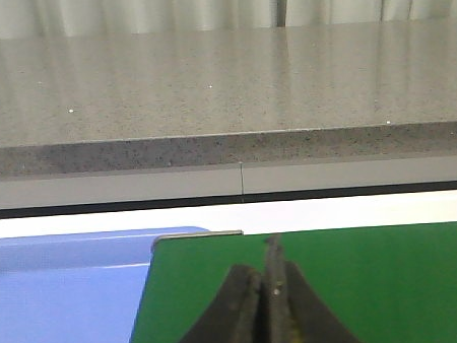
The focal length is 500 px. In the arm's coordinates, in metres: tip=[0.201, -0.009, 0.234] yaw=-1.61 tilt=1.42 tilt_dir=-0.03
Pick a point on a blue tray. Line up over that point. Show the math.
Blue tray: at (27, 315)
Going straight down, the gripper lands: below the image
Offset right in the image ≈ -0.209 m
Offset up in the image ≈ 0.252 m
Image right, in the arm's axes = (cos(yaw), sin(yaw)) = (cos(-1.61), sin(-1.61)) = (-0.039, -0.999)
Image up, in the arm's axes = (-sin(yaw), cos(yaw)) = (0.999, -0.039)
Move = offset right · image right + offset up · image up = -0.209 · (-0.039, -0.999) + 0.252 · (0.999, -0.039) = (0.260, 0.199) m
New position = tip + move = (0.201, -0.009) + (0.260, 0.199) = (0.461, 0.190) m
Distance to move = √(0.260² + 0.199²) = 0.327 m
Already lined up (within 0.02 m)? 0.327 ≥ 0.02, so no
